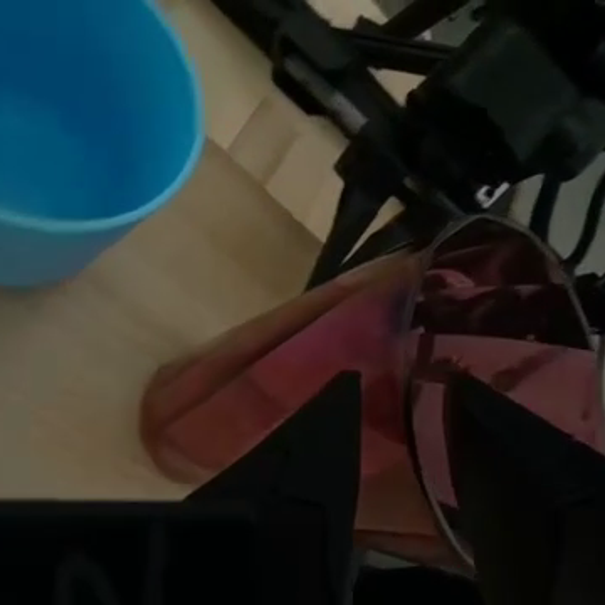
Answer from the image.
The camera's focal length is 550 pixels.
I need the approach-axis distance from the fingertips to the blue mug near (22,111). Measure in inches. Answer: 4.9
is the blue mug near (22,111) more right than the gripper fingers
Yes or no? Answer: no
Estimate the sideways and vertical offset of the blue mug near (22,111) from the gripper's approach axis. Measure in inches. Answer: left: 5.5, up: 2.2
